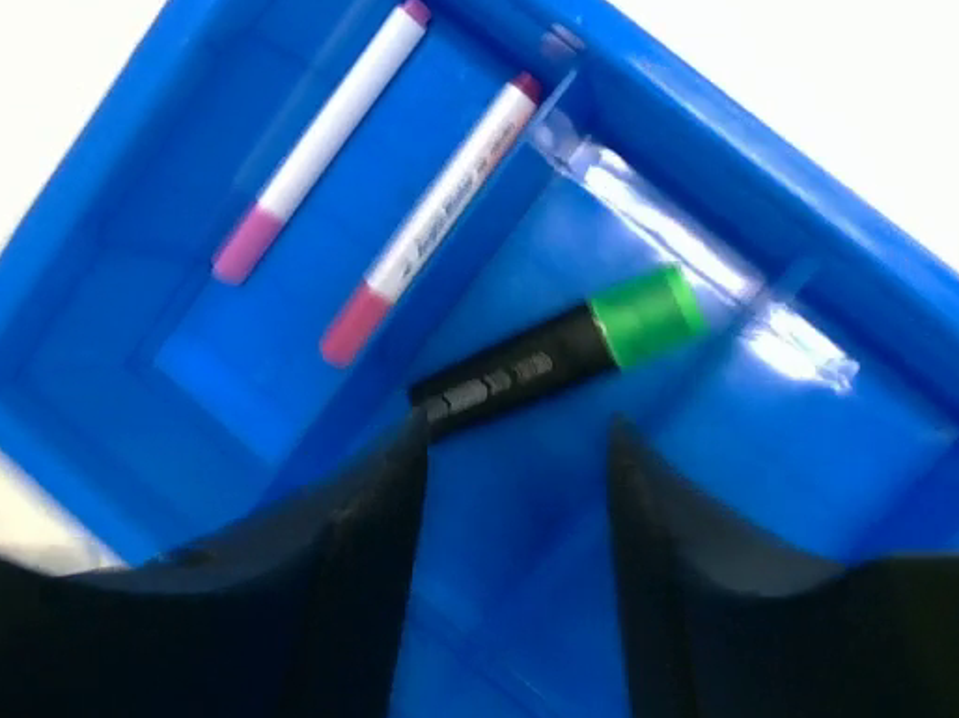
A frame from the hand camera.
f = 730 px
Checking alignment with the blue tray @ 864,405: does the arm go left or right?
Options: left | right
right
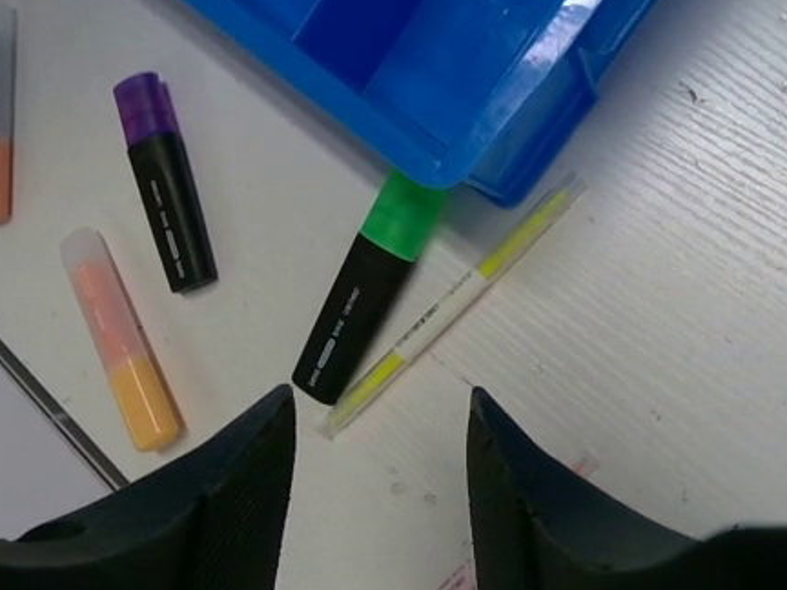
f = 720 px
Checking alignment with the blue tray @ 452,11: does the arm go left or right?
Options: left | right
right
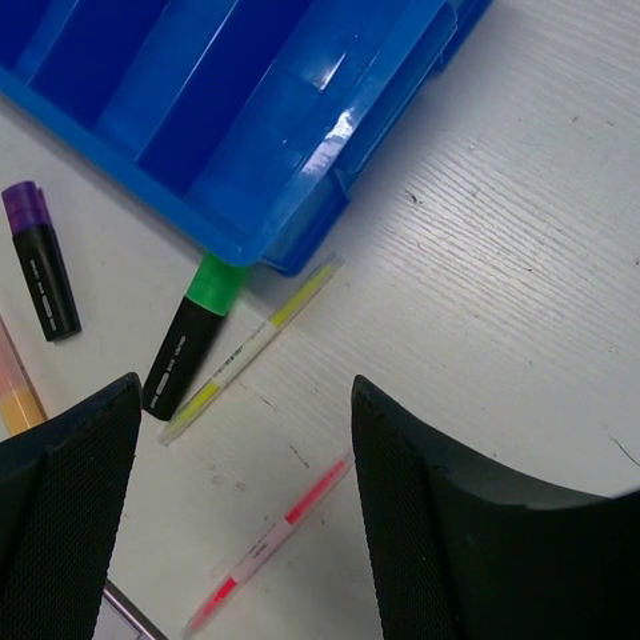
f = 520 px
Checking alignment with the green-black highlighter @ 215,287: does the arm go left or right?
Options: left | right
left
